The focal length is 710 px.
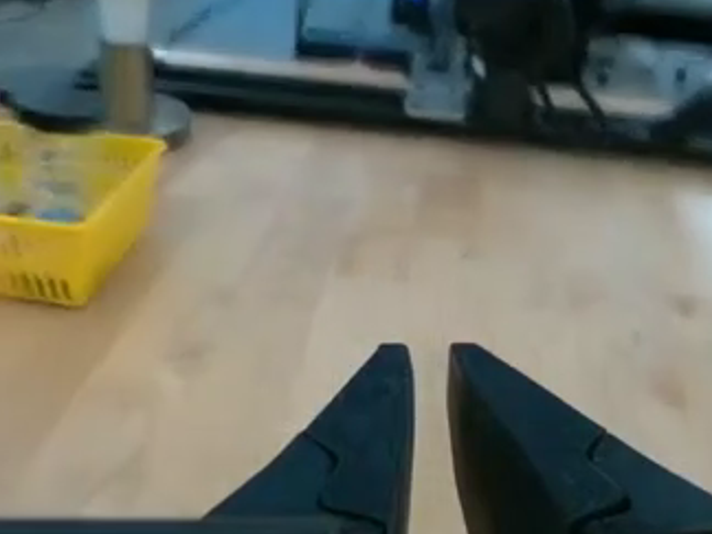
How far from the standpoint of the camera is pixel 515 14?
1.839ft

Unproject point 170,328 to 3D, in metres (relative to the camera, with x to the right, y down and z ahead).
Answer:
(-0.095, 0.031, 0.366)

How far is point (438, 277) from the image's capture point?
1.392 feet

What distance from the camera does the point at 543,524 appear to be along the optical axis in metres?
0.066

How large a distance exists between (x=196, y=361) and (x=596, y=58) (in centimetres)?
71.6

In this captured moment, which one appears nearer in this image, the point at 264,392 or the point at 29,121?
the point at 264,392

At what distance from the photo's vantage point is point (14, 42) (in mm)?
3344

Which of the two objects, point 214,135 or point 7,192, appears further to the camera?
point 214,135

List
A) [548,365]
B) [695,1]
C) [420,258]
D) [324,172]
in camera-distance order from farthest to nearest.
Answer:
1. [695,1]
2. [324,172]
3. [420,258]
4. [548,365]

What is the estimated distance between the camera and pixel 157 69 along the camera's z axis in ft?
2.167

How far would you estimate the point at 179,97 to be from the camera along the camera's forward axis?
0.623 m

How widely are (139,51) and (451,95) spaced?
0.272 m

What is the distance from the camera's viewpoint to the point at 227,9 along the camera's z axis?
11.654 feet

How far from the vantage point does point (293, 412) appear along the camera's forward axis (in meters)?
0.322

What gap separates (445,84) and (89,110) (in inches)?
12.49

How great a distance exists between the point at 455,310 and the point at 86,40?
351.4 centimetres

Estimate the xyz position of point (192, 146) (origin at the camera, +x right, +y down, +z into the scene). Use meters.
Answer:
(-0.130, -0.096, 0.562)

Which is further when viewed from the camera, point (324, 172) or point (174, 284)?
point (324, 172)

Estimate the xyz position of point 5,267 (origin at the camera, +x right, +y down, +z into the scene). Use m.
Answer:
(-0.179, 0.000, 0.363)

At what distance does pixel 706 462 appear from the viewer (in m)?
0.312

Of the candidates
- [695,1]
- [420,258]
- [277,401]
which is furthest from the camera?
[695,1]

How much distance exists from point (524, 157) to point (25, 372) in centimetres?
41.4

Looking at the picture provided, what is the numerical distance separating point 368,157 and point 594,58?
454 millimetres
